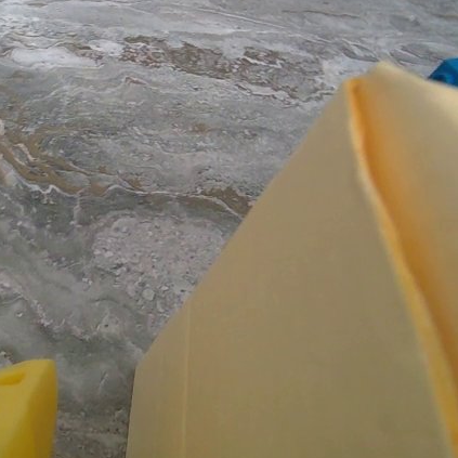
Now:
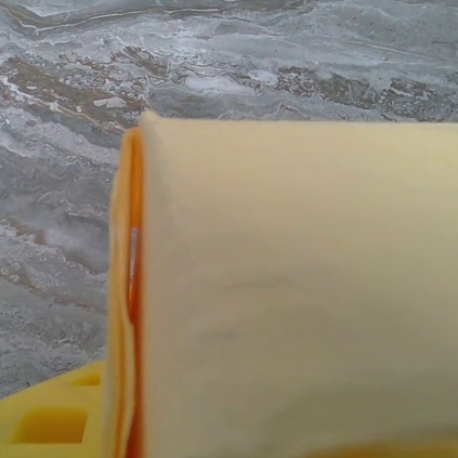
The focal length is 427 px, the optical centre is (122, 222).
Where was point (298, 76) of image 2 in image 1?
[146, 45]
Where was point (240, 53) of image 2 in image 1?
[80, 22]
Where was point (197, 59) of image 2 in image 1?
[28, 28]
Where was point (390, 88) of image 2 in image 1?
[243, 56]
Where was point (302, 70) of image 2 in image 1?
[151, 40]
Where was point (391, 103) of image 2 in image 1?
[245, 72]
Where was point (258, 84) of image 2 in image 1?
[100, 56]
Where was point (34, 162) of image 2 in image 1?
out of view
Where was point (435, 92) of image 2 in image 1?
[288, 60]
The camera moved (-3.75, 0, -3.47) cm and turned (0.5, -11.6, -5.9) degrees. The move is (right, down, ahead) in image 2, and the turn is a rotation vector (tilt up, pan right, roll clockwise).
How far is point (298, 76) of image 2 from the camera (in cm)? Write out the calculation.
Match in image 1: (146, 45)
Lens distortion: small
Without the rotation = (146, 45) rotated by (-0.5, 11.6, 5.9) degrees = (253, 51)
Shift in x = 253 - 298 = -45 px
Pixels from centre = 253 - 122 = 131 px
Depth = (focal length · move right - pixels from centre · move ahead) / shift = (427 · (-3.75) - 131 · (-3.47)) / (-45) = (-1601.25 - (-454.57)) / (-45) = -1146.68 / (-45) = 25.5 cm
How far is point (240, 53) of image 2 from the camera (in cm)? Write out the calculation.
Match in image 1: (80, 22)
Lens distortion: small
Without the rotation = (80, 22) rotated by (-0.5, 11.6, 5.9) degrees = (187, 27)
Shift in x = 187 - 240 = -53 px
Pixels from centre = 187 - 122 = 65 px
Depth = (focal length · move right - pixels from centre · move ahead) / shift = (427 · (-3.75) - 65 · (-3.47)) / (-53) = (-1601.25 - (-225.55)) / (-53) = -1375.7 / (-53) = 26.0 cm
